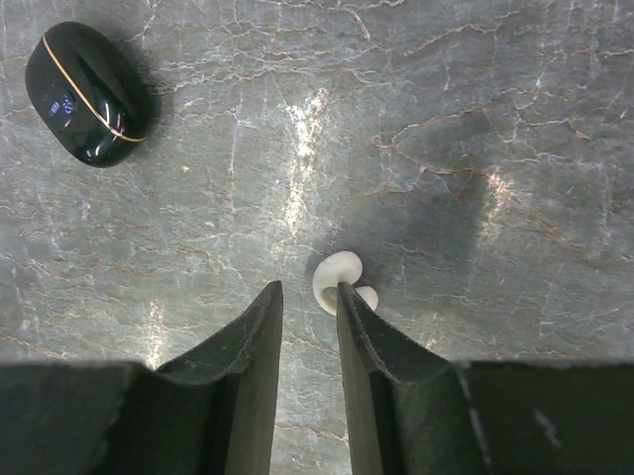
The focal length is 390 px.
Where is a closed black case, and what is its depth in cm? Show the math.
Pixel: (87, 93)
Opposite edges: (47, 124), (128, 62)
Apparent size = sqrt((128 - 47)**2 + (124 - 62)**2) = 102 px
Real size ~ 4.2 cm
Distance from the camera = focal length * real size / apparent size = 390 * 4.2 / 102 = 16.1 cm
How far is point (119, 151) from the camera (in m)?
0.159
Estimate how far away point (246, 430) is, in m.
0.067
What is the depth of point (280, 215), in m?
0.162
